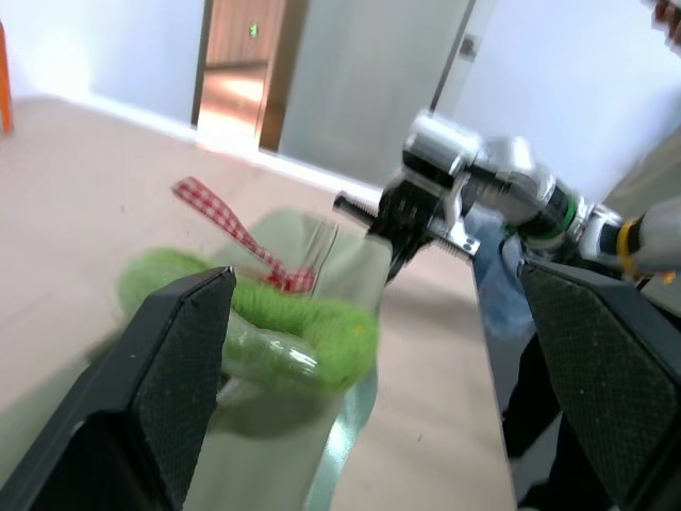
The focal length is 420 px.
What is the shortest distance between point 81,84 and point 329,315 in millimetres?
885

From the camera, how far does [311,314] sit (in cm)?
16.8

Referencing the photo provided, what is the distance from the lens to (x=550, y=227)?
15.84 inches

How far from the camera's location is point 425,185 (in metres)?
0.298

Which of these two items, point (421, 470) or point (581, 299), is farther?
point (421, 470)

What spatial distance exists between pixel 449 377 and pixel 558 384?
1.071 ft

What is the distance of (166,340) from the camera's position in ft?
0.215

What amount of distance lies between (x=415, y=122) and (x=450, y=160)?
3.5 cm

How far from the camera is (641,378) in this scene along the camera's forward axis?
0.203 feet

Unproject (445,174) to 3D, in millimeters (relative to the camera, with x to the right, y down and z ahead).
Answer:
(69, -55, 279)

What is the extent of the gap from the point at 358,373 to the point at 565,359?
9.0 centimetres

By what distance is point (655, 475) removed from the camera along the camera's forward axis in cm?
6.3

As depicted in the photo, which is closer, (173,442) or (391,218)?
(173,442)

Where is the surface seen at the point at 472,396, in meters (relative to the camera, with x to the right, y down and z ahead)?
(0.119, 0.127, 0.378)

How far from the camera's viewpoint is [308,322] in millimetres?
165

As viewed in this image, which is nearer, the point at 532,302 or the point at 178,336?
the point at 178,336

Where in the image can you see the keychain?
(270, 335)

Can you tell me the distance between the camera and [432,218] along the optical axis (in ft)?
1.014
